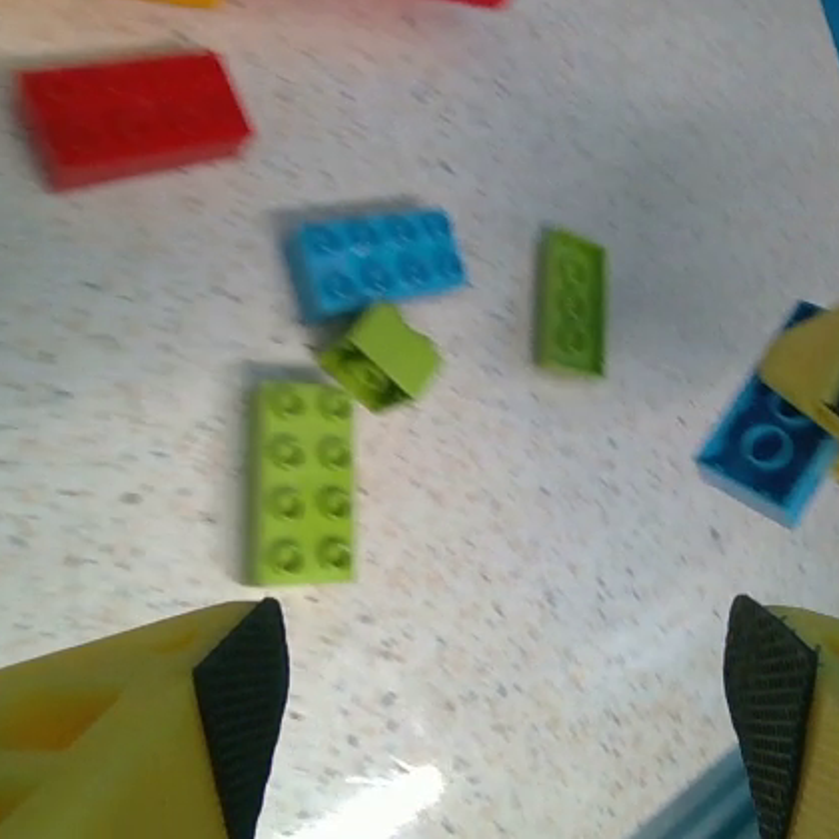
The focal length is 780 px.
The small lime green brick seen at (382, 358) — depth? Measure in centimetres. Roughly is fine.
Looks like 26 centimetres.
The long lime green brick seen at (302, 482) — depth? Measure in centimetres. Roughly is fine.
Looks like 25 centimetres.
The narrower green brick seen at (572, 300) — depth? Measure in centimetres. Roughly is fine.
Looks like 35 centimetres.
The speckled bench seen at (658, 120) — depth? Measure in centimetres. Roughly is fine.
Looks like 43 centimetres.
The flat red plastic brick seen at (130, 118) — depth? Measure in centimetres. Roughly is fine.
Looks like 24 centimetres.
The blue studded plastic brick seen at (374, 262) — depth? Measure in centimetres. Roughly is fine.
Looks like 28 centimetres.
